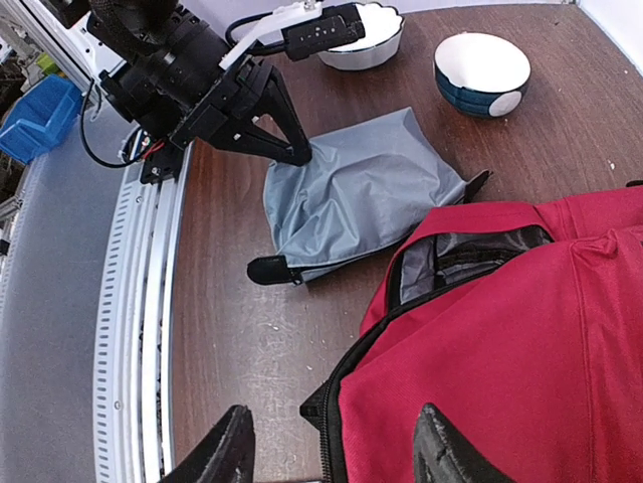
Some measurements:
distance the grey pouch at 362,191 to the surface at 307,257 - 7.1 cm
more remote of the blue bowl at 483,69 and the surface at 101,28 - The blue bowl at 483,69
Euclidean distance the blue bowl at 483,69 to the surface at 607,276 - 29.2 cm
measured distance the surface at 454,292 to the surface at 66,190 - 65.3 cm
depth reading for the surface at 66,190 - 50.6 cm
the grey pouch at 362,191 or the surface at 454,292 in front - The surface at 454,292
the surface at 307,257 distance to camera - 28.9 cm
